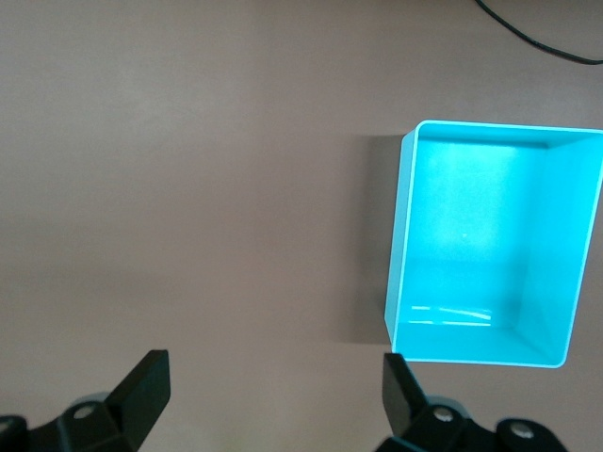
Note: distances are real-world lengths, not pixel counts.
range the spot at (168, 212) to the spot at (366, 197)	0.309 meters
spatial distance the spot at (212, 366) to the spot at (103, 19)	0.560 meters
the spot at (168, 212) z distance from camera	0.568 meters
real distance the spot at (471, 208) to the spot at (68, 375)	0.721 meters
depth reading for the spot at (103, 19)	0.521 meters
the spot at (366, 197) camera range	0.561 meters
the spot at (471, 208) depth value	0.560 meters
